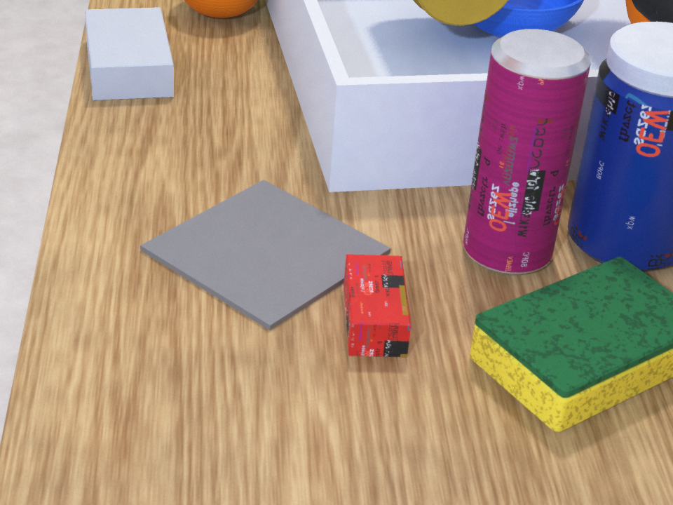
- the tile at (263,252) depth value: 73.8cm
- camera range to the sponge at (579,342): 64.8cm
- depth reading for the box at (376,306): 67.3cm
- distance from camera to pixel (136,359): 66.1cm
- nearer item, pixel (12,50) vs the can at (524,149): The can at (524,149)
